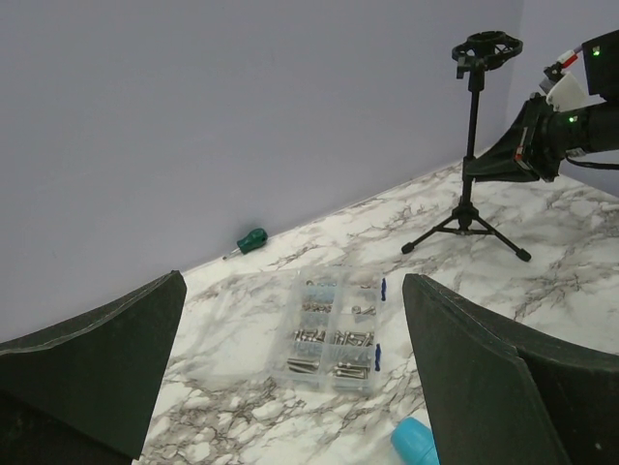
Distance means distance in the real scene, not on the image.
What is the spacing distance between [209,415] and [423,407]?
0.270 metres

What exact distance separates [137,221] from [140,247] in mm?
53

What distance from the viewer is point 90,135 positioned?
1.809 ft

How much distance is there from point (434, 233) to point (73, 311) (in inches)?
26.44

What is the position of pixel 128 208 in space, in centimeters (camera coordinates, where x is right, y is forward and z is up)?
(-30.6, 62.8, 4.7)

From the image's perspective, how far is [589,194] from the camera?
0.713 meters

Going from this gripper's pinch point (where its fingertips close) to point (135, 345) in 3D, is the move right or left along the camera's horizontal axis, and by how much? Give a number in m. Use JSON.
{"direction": "left", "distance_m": 0.045}

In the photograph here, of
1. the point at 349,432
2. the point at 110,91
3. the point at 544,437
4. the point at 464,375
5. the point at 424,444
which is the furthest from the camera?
the point at 110,91

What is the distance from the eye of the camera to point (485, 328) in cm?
8.9

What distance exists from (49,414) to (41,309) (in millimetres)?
718

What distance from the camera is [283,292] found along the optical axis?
641 mm

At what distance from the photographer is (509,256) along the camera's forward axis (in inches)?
24.42

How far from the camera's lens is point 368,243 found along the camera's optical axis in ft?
2.316

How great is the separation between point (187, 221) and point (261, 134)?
0.675ft

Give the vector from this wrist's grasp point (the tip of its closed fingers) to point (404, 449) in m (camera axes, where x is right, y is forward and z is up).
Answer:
(0.101, 0.236, -0.198)

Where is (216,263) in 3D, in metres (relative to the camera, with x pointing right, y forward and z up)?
(-0.186, 0.736, -0.050)

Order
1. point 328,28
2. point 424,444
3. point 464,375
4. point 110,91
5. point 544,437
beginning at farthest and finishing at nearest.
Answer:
point 328,28 → point 110,91 → point 424,444 → point 464,375 → point 544,437

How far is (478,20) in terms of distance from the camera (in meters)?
0.731

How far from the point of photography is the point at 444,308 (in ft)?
0.346

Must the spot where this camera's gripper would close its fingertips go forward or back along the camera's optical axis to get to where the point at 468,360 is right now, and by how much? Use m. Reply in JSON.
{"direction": "back", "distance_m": 0.059}

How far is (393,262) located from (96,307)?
0.546m

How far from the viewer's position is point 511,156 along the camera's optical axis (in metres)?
0.503

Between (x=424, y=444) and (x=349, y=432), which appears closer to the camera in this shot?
(x=424, y=444)

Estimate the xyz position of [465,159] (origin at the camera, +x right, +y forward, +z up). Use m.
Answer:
(0.237, 0.583, 0.120)

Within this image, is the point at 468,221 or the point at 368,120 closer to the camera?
the point at 468,221

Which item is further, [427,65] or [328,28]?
[427,65]

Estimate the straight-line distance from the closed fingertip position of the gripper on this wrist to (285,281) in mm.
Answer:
516
